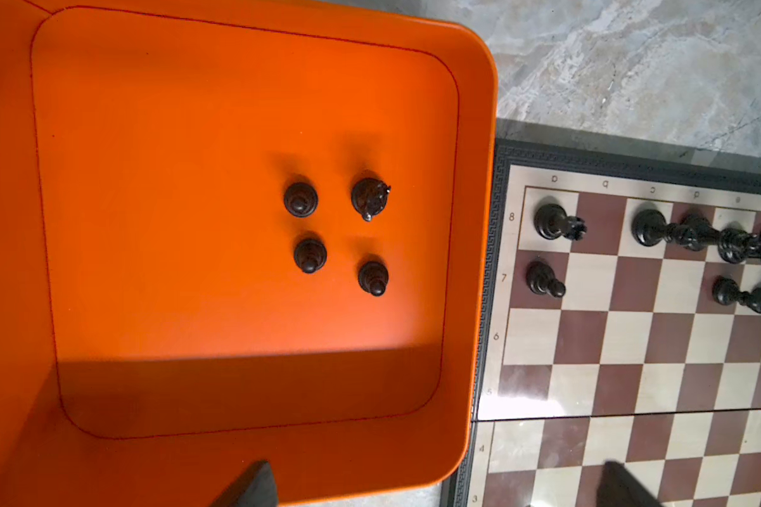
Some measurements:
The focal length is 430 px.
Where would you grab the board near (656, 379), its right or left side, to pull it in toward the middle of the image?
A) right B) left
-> B
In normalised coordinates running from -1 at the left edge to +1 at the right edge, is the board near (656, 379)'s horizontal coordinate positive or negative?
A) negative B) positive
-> B
